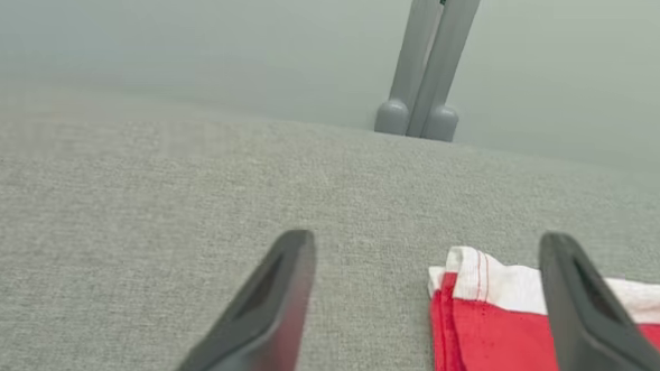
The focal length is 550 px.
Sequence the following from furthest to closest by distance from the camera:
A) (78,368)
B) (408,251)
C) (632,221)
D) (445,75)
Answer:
(445,75)
(632,221)
(408,251)
(78,368)

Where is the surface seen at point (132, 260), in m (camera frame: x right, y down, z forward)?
(-0.086, 0.034, 0.254)

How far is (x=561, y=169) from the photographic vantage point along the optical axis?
0.403m

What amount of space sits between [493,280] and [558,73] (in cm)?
53.6

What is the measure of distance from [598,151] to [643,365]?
0.790 m

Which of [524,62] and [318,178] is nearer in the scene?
[318,178]

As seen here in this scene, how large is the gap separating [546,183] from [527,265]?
0.354ft

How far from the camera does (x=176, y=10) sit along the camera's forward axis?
632 millimetres

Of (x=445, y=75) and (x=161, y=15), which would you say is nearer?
(x=161, y=15)

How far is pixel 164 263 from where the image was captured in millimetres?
255

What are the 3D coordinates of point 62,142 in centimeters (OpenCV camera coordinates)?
(-14.5, -2.3, 32.2)

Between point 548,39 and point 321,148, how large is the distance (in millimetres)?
437

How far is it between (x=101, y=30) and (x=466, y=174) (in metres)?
0.467

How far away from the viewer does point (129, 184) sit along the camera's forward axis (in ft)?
0.974

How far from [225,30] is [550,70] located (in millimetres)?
403

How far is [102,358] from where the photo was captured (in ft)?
0.704

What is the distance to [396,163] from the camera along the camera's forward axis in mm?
361

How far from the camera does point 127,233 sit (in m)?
0.268

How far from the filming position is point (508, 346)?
0.227 m

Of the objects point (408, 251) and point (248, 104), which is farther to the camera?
point (248, 104)

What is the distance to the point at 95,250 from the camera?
257mm

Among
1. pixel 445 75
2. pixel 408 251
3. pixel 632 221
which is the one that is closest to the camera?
pixel 408 251

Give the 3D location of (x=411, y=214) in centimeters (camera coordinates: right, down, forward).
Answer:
(4.7, 1.7, 31.0)
